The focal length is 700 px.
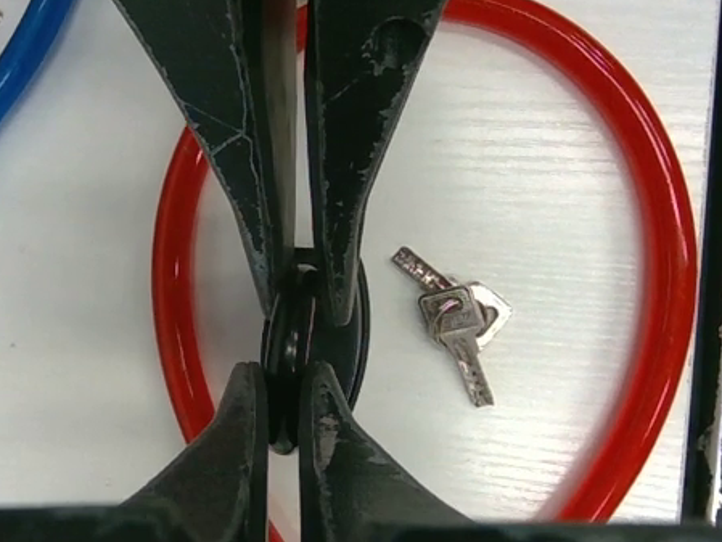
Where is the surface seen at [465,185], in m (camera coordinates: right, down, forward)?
(0.033, -0.027, 0.229)

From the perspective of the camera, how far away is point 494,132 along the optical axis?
23.0 cm

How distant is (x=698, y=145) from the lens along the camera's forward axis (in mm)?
225

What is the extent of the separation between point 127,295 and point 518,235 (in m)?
0.133

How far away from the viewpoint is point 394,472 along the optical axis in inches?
3.53

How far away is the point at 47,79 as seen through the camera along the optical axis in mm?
242

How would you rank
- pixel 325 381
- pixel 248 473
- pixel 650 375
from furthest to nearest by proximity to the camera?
pixel 650 375 > pixel 325 381 > pixel 248 473

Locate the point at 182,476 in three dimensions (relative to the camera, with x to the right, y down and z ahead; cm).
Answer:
(-2.2, 2.6, 8.5)

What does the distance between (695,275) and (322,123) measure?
15.3 centimetres

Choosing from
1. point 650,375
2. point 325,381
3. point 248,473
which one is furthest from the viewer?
point 650,375

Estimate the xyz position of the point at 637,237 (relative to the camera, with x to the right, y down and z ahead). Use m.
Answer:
(0.085, -0.010, 0.225)

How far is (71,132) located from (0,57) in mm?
34

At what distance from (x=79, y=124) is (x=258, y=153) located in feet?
0.491

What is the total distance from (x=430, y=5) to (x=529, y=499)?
0.569 ft

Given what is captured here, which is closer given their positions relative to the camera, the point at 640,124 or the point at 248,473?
the point at 248,473

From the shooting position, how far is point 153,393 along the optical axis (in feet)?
0.763

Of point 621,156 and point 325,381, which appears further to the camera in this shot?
point 621,156

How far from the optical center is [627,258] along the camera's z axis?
225 mm

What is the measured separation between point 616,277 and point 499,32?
86 millimetres

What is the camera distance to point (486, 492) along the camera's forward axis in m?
0.223

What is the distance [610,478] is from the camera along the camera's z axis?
212 millimetres

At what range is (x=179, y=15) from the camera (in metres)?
0.095
